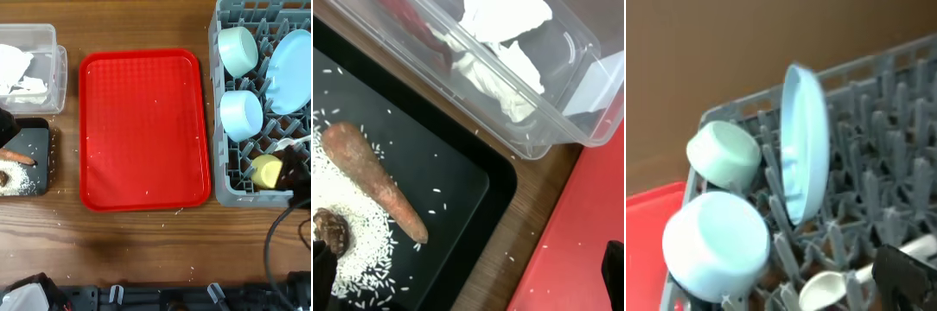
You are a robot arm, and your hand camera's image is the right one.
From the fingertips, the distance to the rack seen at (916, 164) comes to 27.2 cm.
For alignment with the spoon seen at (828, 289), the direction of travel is right.
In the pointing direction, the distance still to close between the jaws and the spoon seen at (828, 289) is 11.5 cm.
